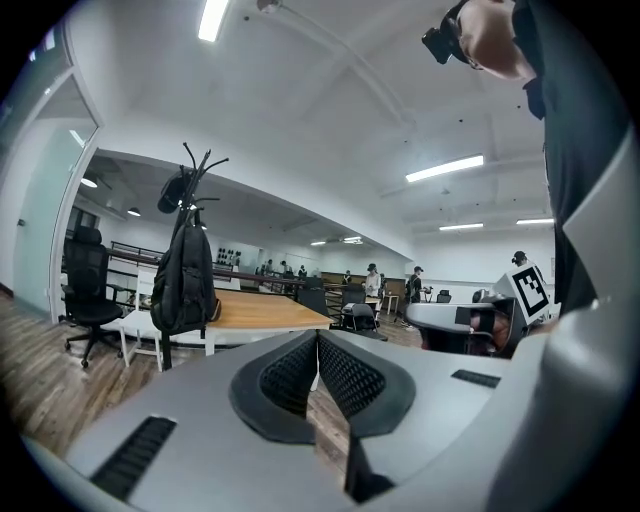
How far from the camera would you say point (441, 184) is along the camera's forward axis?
256.0 cm

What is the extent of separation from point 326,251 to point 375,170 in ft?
12.337

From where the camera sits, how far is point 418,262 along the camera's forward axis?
15.395 ft

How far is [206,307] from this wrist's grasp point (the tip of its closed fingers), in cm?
75.7

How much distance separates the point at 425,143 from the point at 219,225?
5940 millimetres

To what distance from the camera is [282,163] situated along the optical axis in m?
2.012

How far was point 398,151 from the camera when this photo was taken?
88.88 inches

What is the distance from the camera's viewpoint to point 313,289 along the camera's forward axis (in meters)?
2.107

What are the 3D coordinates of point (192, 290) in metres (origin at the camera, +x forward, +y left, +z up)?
(0.537, 0.540, -0.149)

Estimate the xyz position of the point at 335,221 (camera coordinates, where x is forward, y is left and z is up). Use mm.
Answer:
(2541, -317, 601)

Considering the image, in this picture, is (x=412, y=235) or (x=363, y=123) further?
(x=412, y=235)

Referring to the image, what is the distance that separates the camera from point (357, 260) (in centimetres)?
560.0

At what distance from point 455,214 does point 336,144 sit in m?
3.738

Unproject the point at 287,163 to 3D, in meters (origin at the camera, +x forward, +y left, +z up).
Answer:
(2.062, 0.450, 1.418)

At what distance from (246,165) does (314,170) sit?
3.730 ft

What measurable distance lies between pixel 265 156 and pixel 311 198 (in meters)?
0.927

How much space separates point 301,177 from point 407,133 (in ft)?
6.362

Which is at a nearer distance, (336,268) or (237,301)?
(237,301)

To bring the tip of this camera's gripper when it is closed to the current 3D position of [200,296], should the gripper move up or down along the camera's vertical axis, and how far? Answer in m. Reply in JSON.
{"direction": "down", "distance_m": 0.132}

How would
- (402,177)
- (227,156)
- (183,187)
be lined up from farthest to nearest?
1. (402,177)
2. (227,156)
3. (183,187)

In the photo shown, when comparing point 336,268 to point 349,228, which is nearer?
point 349,228

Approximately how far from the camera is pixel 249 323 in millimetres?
828

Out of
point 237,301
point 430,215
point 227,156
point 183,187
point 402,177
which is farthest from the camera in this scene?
point 430,215

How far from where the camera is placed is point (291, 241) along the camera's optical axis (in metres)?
5.876

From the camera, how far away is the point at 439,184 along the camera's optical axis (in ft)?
8.472

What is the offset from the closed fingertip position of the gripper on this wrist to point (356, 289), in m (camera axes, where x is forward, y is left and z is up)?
(2.648, -0.737, -0.576)

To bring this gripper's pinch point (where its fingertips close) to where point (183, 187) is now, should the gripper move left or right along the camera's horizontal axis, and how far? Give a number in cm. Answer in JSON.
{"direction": "left", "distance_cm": 68.8}
